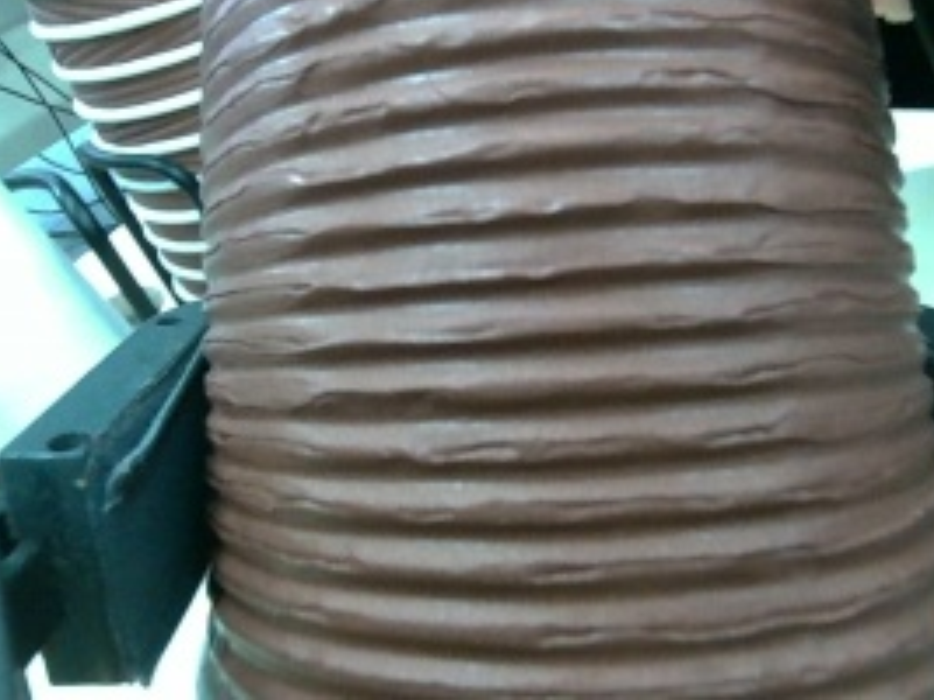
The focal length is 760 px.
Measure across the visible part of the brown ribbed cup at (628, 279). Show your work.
Actual size ~ 6.2 cm
Endpoints: (213, 281), (905, 278)
Size in the image = sqrt((905 - 213)**2 + (281 - 278)**2) = 692 px
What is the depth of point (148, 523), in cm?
6.8
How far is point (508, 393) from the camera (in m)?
0.05
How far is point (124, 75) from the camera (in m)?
0.24
